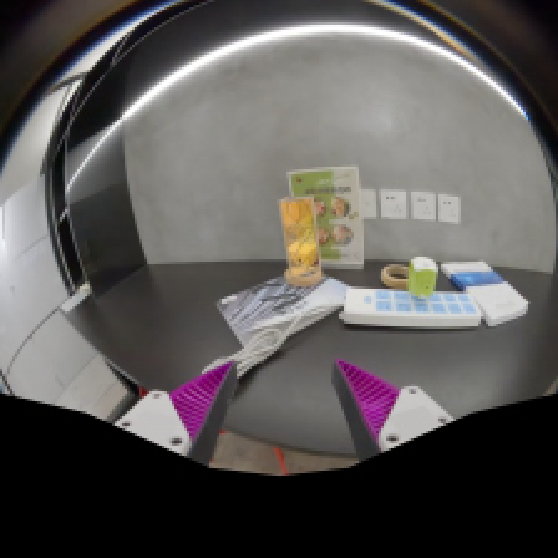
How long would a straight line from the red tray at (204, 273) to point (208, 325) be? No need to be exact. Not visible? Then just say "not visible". not visible
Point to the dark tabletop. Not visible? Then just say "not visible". (150, 312)
